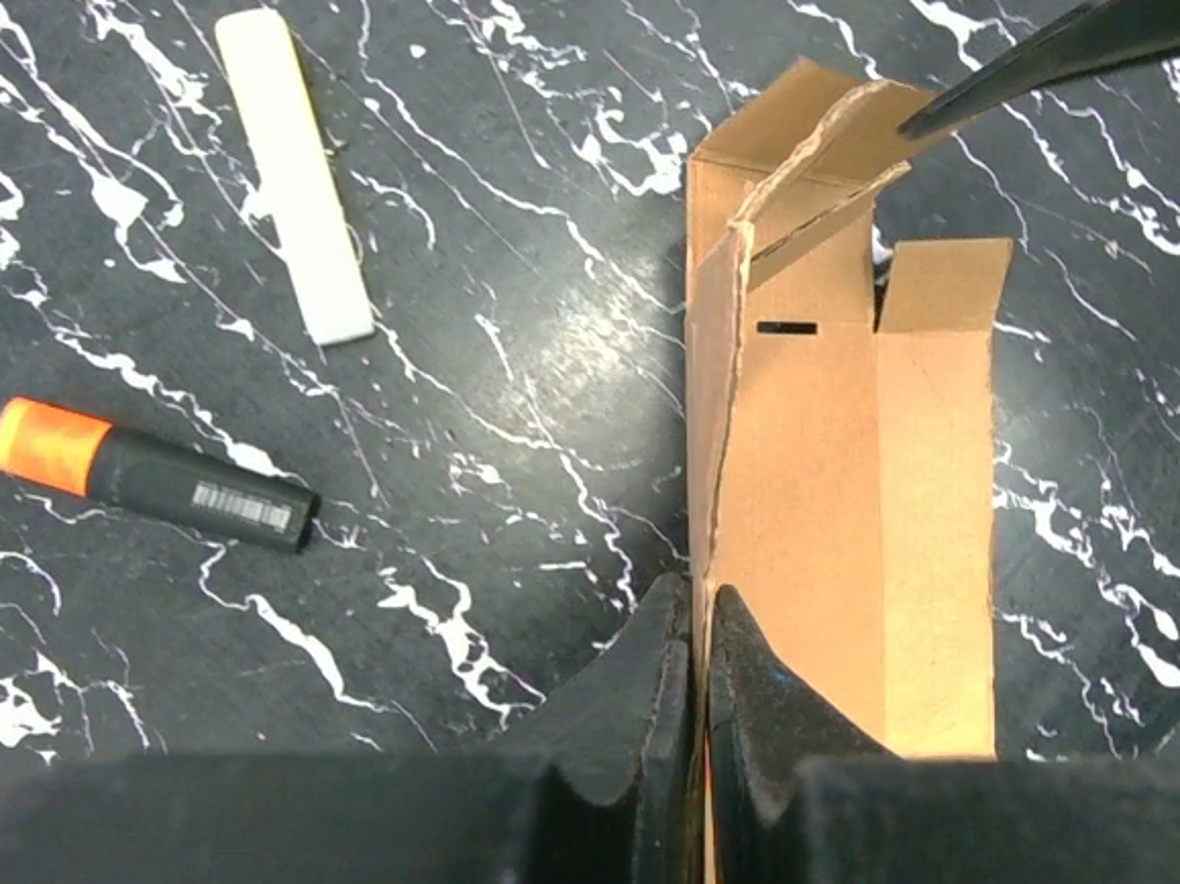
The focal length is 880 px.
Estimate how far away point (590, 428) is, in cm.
34.1
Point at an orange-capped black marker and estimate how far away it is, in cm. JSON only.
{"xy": [58, 447], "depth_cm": 30.1}
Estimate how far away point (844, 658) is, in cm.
32.9
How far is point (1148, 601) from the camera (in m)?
0.37
